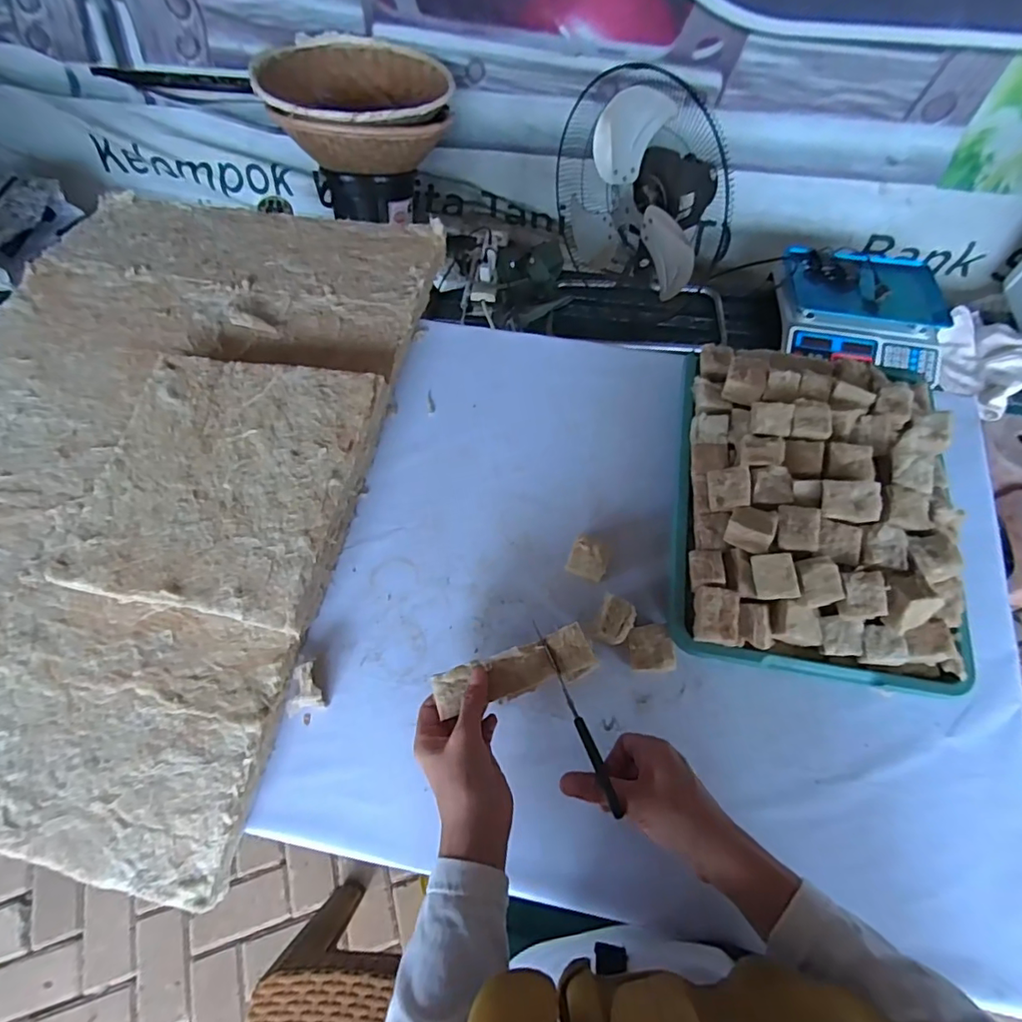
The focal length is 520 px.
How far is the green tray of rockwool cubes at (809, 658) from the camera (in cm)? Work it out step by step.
Opposite edges: (681, 397), (974, 681)
Physical span ≈ 40.1 cm
Apparent span = sqrt((974 - 681)^2 + (681 - 397)^2) = 408 px
Distance from the camera = focal length * physical span / apparent span = 520 * 40.1 / 408 = 51.1 cm
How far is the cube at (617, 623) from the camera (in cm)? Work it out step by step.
Opposite edges: (624, 599), (609, 645)
Physical span ≈ 4.8 cm
Apparent span = sqrt((624 - 609)^2 + (645 - 599)^2) = 48 px
Distance from the camera = focal length * physical span / apparent span = 520 * 4.8 / 48 = 52.0 cm
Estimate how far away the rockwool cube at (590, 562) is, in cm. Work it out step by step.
Opposite edges: (596, 538), (582, 579)
Physical span ≈ 4.4 cm
Apparent span = sqrt((596 - 582)^2 + (579 - 538)^2) = 43 px
Distance from the camera = focal length * physical span / apparent span = 520 * 4.4 / 43 = 53.2 cm
